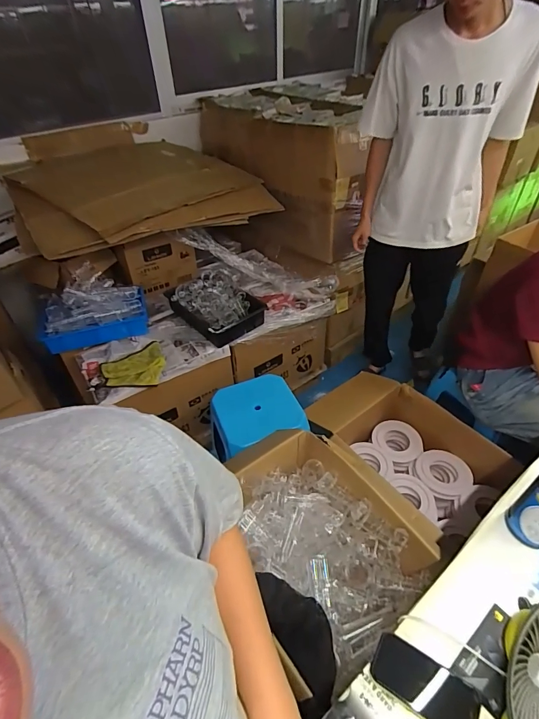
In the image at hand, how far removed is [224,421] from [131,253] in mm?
885

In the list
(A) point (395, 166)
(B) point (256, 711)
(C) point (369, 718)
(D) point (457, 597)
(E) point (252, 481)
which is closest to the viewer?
(B) point (256, 711)

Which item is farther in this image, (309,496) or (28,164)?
(28,164)

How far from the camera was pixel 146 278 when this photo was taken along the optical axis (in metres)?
1.720

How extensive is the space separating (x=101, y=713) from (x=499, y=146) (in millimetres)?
1612

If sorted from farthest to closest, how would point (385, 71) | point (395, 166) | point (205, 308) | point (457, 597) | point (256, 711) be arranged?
point (205, 308)
point (395, 166)
point (385, 71)
point (457, 597)
point (256, 711)

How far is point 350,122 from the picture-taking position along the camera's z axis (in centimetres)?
148.8

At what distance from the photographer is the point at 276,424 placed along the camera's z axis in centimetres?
130.5

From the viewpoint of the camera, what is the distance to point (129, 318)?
1.518m

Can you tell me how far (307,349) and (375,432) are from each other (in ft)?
1.714

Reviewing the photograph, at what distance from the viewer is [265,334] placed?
1.598 meters

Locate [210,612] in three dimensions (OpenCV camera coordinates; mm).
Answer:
(-48, 204, 300)

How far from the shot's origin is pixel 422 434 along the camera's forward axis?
1.497 metres

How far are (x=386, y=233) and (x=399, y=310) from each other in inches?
36.62

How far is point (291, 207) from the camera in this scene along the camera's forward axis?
5.785ft

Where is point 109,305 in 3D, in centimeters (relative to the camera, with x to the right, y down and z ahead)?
(-64.4, -21.9, 150.2)

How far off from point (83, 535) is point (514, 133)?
156.3 cm

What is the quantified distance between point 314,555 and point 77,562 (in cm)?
79.6

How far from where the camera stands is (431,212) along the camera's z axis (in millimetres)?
1363

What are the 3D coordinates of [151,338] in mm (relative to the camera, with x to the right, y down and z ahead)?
(-488, -87, 1539)

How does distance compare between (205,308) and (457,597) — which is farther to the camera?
(205,308)

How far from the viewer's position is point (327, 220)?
1.618 meters

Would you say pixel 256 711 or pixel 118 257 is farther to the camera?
pixel 118 257
